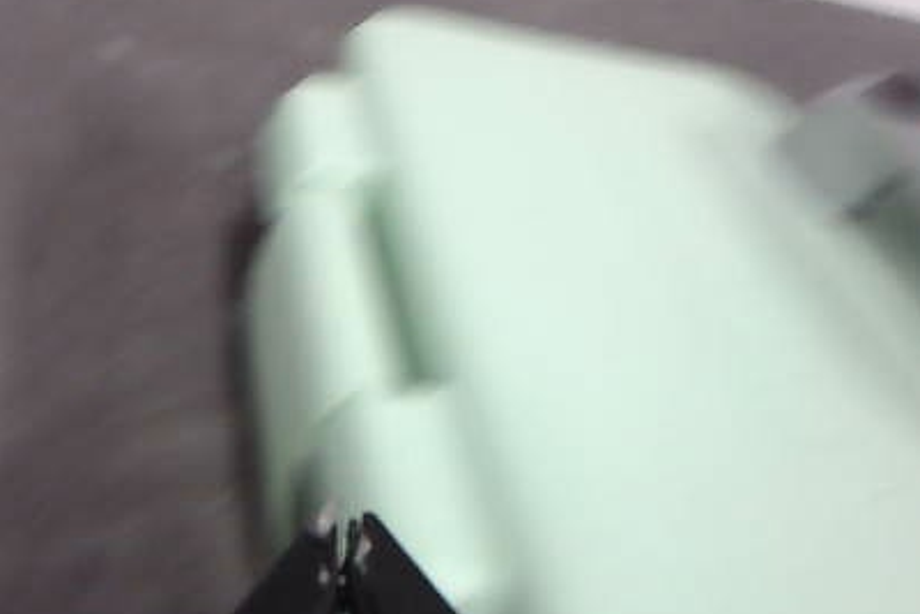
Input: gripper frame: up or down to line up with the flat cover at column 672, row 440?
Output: In the gripper frame, pointing straight at the flat cover at column 672, row 440 requires the gripper to move down.
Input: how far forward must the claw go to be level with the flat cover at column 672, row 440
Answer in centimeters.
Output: 8.9 centimeters more.
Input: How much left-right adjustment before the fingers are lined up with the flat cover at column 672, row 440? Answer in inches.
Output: Roughly 2.7 inches to the right for the flat cover at column 672, row 440.
